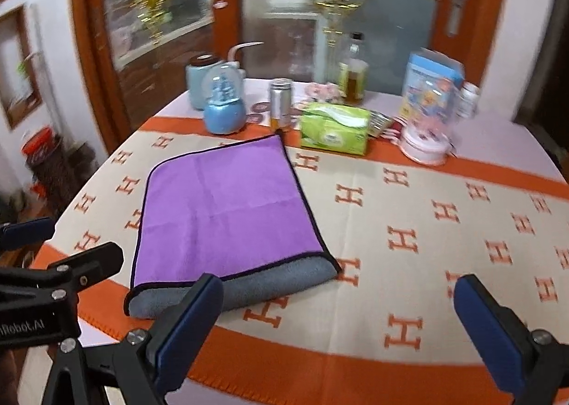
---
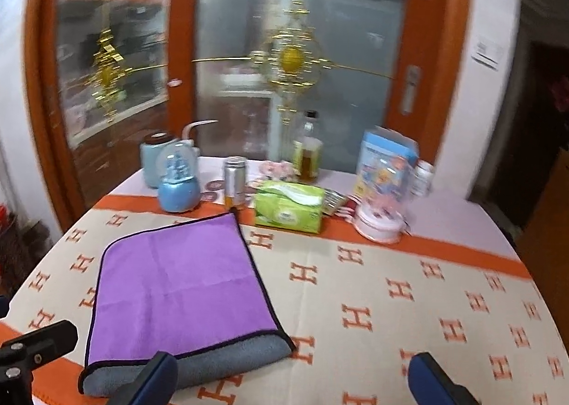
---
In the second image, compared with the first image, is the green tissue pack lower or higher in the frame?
lower
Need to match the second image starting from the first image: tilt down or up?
up
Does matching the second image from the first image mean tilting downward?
no
